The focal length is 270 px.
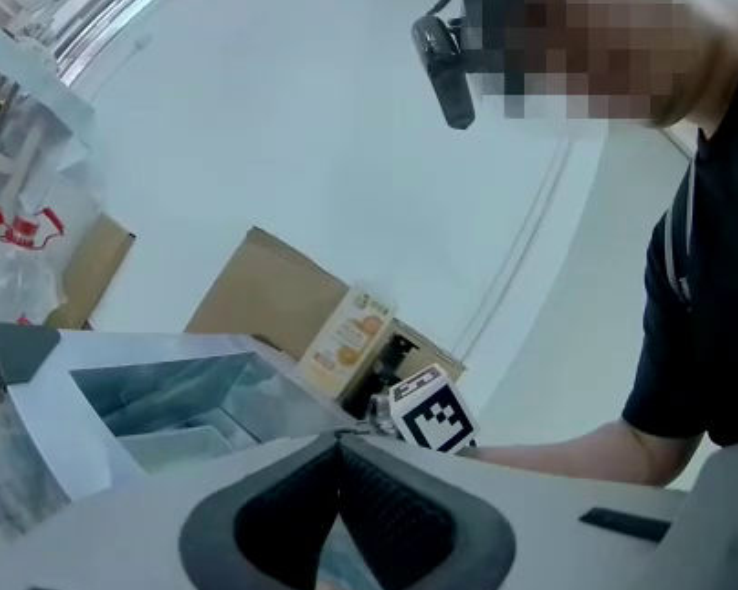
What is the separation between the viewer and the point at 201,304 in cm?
61.4

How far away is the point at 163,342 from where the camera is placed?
0.255m

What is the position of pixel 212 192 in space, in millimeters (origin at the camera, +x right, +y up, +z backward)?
(-433, 293, -675)

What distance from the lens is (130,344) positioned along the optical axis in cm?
20.6

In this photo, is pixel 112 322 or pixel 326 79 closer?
pixel 112 322

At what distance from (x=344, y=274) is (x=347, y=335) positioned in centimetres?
19.3

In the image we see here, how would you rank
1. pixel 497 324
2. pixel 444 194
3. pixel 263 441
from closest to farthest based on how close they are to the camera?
pixel 263 441 < pixel 497 324 < pixel 444 194

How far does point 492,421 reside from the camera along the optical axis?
680mm

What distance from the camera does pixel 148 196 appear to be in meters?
0.680

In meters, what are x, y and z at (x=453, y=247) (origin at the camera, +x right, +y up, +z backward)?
(0.203, 0.113, -0.647)

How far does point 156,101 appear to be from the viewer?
0.750 m

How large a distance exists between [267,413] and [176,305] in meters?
0.428

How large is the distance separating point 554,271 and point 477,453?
0.546 meters

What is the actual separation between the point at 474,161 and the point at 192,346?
2.487 feet

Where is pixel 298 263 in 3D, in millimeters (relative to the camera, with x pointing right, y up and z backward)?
(-163, 74, -626)

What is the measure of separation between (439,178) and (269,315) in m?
0.541

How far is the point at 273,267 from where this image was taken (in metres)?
0.625

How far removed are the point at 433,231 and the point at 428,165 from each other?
0.606ft

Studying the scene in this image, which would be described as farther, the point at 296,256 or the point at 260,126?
the point at 260,126

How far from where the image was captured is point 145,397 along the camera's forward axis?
0.221 metres

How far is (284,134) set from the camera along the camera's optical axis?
2.297 feet

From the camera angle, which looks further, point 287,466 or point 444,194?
point 444,194

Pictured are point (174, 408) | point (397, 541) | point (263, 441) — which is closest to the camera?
point (397, 541)
